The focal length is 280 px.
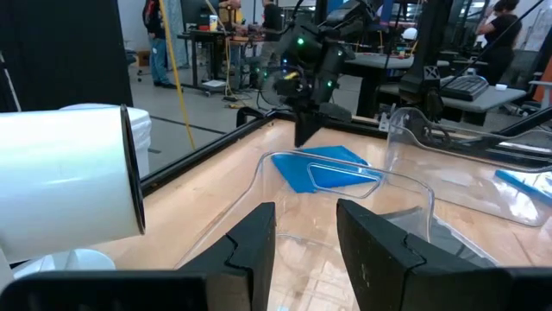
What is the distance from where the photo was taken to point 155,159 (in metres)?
2.194

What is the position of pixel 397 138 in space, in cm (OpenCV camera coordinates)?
(28.7, -4.8, 67.1)

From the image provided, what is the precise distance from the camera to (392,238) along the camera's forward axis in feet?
0.236

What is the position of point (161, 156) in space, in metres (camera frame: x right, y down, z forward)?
(-0.933, -0.014, 2.234)

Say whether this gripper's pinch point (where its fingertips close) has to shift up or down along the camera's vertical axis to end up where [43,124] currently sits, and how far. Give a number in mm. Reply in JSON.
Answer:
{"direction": "up", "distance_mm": 41}

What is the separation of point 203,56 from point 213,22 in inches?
21.49

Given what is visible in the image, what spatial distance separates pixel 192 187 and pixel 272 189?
0.125m

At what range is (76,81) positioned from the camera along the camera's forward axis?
5.209 feet

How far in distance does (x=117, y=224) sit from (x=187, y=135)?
8.642ft

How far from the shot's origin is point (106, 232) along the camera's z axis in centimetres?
19.7

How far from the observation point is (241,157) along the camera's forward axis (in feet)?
1.783

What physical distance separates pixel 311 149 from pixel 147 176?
0.327 m

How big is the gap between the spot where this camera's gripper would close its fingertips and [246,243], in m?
0.044

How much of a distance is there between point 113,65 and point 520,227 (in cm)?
221.0

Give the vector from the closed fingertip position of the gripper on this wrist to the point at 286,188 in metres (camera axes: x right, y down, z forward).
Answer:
(0.004, 0.030, 0.344)

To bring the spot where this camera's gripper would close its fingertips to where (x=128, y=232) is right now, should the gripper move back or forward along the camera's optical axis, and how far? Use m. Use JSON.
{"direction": "forward", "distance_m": 0.099}

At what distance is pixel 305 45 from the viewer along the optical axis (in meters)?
0.485

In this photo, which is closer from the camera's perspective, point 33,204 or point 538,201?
point 33,204

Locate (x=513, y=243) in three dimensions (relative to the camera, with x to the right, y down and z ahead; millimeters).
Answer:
(310, 111, 364)

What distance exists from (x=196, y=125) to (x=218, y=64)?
147.6 cm

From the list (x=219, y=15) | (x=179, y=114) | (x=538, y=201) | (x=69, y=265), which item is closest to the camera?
(x=69, y=265)

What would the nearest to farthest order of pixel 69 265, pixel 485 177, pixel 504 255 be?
pixel 69 265
pixel 504 255
pixel 485 177

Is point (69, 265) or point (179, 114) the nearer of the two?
point (69, 265)

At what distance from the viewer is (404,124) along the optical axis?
26.66 inches

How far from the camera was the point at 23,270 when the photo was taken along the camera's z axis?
0.259 metres

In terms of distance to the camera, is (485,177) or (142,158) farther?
(142,158)

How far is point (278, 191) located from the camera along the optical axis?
0.442 meters
